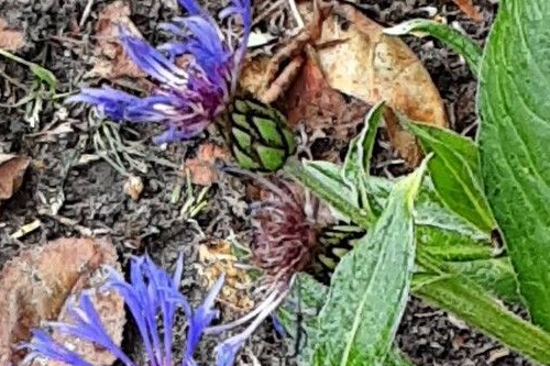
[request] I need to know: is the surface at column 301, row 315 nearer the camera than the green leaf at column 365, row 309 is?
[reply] No
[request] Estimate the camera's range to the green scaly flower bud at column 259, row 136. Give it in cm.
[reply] 43.9 cm
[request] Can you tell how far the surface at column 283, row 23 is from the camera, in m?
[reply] 0.641 m
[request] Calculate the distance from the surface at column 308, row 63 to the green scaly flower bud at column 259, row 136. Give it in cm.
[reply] 19.7 cm
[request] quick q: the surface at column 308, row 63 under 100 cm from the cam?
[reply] Yes
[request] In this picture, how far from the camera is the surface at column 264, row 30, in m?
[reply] 0.642 m
